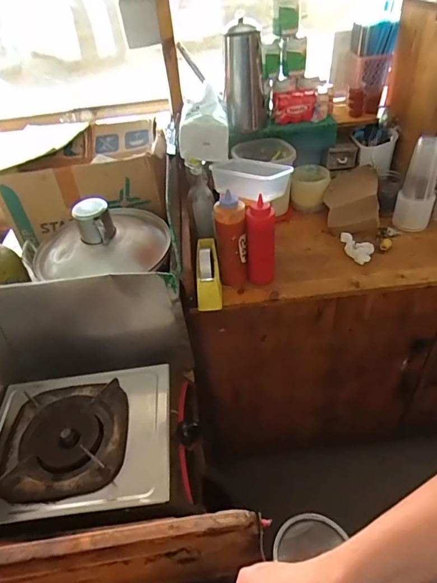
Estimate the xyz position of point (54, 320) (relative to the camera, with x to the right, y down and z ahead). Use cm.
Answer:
(-34.4, 6.1, 85.4)

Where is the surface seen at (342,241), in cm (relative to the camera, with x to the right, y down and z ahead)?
(32.0, -12.9, 105.5)

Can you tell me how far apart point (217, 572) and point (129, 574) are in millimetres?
111

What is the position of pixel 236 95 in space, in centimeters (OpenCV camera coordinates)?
(5.1, -55.2, 114.6)

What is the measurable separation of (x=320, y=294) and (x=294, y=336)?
0.481 ft

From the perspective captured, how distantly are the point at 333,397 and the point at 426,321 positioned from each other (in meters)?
0.336

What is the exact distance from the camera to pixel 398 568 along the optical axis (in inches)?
13.28

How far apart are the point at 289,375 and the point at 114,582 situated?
2.344 ft

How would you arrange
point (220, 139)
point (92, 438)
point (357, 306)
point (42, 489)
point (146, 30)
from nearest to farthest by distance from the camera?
point (42, 489) → point (92, 438) → point (220, 139) → point (357, 306) → point (146, 30)

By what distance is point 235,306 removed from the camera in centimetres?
96.2

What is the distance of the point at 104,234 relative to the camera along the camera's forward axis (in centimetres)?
88.8

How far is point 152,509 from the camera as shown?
632mm

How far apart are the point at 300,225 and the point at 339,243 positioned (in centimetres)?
13.3

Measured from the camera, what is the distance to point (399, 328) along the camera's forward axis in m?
1.046

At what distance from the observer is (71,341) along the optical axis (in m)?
0.895

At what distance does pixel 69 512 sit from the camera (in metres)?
0.651

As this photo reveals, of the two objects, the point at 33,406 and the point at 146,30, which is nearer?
the point at 33,406

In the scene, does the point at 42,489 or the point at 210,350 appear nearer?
the point at 42,489

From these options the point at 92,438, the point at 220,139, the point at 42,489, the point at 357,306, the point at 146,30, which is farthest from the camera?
the point at 146,30

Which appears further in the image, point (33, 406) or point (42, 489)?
point (33, 406)

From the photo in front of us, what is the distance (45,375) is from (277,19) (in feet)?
3.710

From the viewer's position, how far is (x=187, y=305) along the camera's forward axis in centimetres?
95.4

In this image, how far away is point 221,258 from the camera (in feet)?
3.153
